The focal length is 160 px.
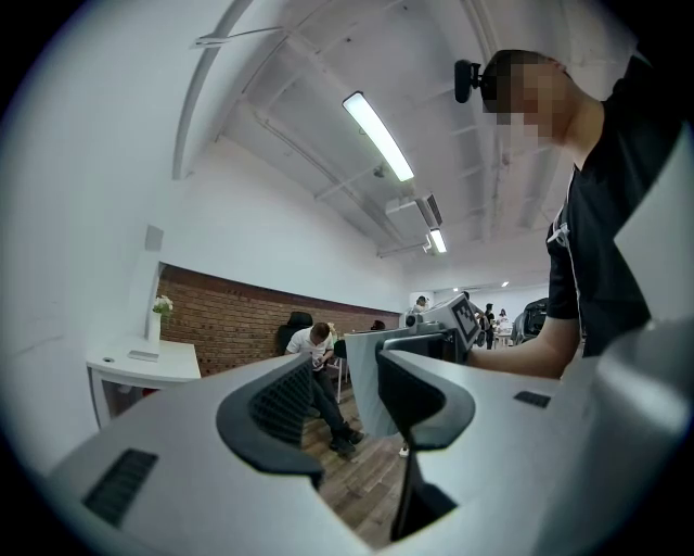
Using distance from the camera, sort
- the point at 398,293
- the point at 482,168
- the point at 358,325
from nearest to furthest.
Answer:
the point at 482,168, the point at 358,325, the point at 398,293

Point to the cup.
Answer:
[367,380]

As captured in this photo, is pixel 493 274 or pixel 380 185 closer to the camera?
pixel 380 185

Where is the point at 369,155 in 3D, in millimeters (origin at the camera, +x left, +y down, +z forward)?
(-296, -1563, 1830)

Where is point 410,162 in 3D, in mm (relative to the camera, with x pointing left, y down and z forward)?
(-886, -1578, 1911)

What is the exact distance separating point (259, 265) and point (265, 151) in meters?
1.405

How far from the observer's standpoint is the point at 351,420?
1.400 meters

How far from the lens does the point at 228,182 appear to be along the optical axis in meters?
1.353

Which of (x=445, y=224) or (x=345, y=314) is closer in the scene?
(x=345, y=314)

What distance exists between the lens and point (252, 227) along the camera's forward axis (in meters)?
1.572

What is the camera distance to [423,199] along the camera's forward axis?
1.904 meters

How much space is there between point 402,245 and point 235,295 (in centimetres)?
337.7

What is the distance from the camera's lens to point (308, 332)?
1.546 m

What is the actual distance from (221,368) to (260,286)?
945mm

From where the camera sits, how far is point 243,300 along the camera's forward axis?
1.548 m

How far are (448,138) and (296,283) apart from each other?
2.656 m

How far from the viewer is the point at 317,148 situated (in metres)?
1.742

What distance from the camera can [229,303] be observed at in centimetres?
142.9
